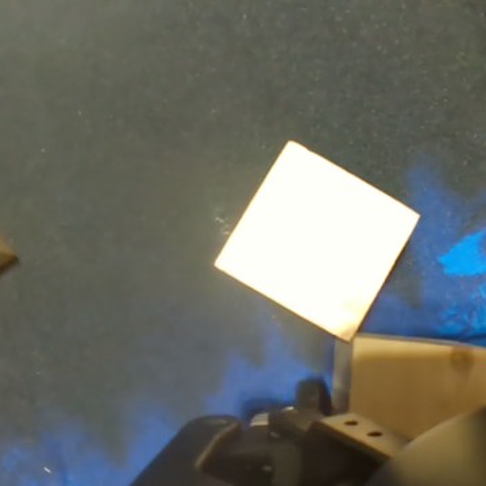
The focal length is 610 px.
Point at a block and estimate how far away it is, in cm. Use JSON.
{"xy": [319, 236], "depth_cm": 19.7}
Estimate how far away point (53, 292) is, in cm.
23.8
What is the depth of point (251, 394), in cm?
23.9
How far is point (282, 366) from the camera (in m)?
0.241
